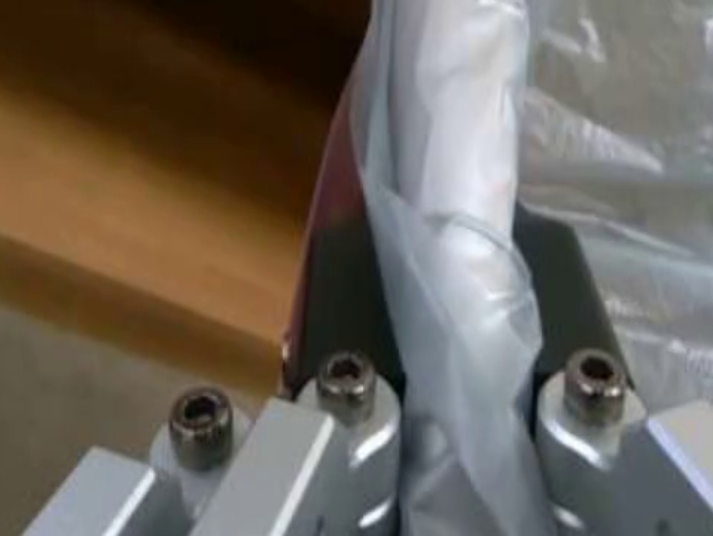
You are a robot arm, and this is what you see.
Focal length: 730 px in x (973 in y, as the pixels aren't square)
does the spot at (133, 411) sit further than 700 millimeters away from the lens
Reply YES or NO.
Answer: NO
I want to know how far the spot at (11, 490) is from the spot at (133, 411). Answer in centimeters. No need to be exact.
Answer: 8 centimeters
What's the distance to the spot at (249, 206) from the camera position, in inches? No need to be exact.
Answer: 20 inches
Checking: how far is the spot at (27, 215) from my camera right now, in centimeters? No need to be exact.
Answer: 41 centimeters
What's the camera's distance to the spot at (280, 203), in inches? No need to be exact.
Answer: 20 inches
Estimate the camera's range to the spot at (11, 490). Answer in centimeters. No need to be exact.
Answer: 41 centimeters
